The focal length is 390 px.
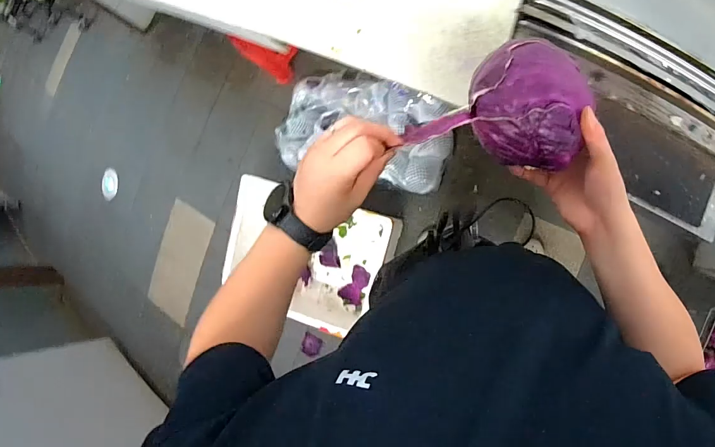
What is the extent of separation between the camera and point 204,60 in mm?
1879

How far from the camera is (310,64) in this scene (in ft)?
5.516

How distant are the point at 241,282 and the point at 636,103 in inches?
24.94

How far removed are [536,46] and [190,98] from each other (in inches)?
77.96

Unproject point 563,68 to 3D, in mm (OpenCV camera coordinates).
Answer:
(178, -133, 283)

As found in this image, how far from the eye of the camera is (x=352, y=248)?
1.549 metres

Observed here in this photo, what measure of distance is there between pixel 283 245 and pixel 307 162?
0.086m

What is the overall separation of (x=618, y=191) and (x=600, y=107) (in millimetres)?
292

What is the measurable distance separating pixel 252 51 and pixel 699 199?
73.18 inches

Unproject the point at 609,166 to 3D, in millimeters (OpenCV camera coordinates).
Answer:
(232, -48, 301)

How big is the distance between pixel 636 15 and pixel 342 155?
23.14 inches

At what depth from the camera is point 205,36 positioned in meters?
1.886

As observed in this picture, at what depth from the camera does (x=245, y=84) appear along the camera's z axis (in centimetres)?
179.2

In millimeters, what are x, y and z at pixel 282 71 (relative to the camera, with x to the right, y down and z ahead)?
(-360, -679, 1653)

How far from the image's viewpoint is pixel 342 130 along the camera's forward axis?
347mm

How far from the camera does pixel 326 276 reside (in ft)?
5.093

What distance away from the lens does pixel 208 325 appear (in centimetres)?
39.9

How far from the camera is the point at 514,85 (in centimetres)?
29.6
